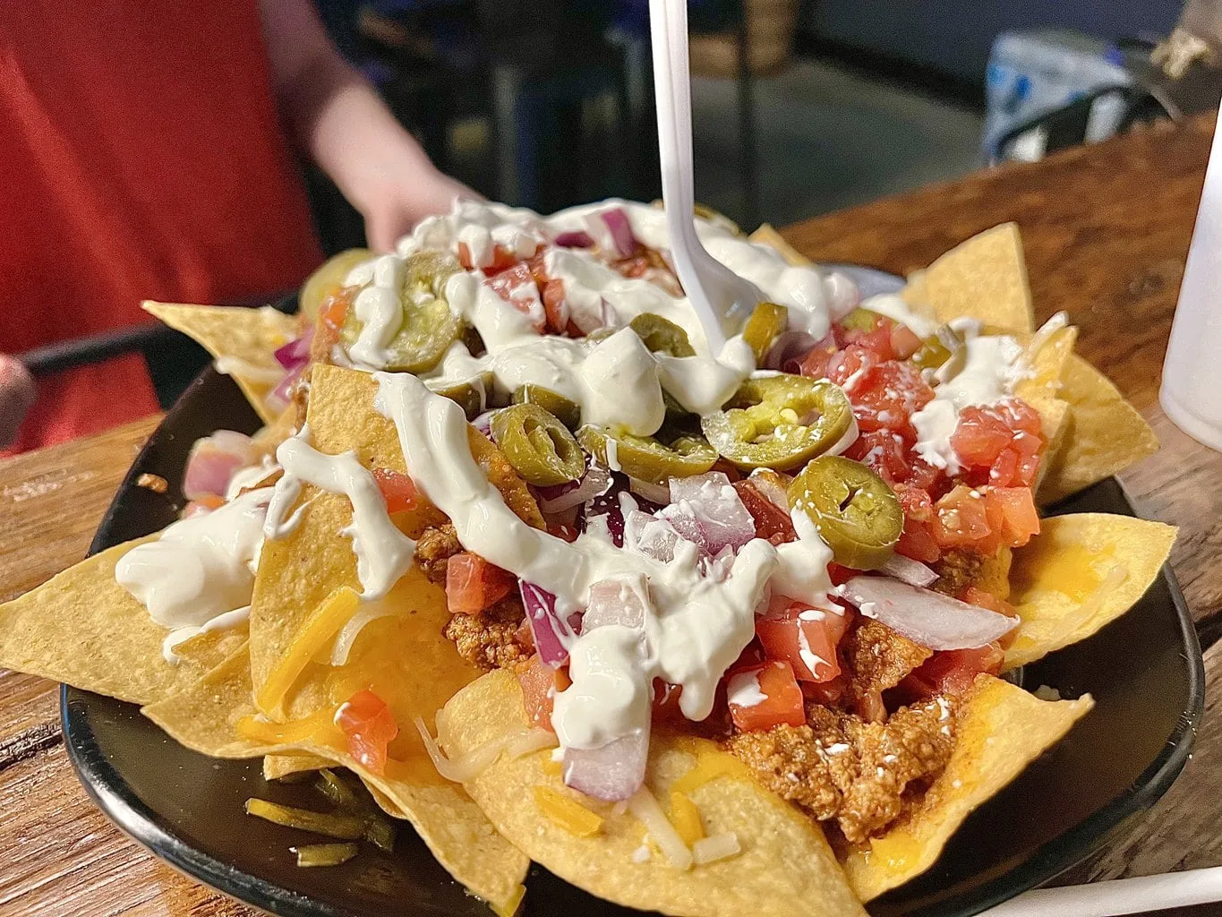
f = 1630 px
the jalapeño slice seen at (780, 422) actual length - 1.2 inches
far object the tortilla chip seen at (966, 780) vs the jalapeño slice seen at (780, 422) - The jalapeño slice
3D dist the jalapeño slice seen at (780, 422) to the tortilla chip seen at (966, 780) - 3.5 inches
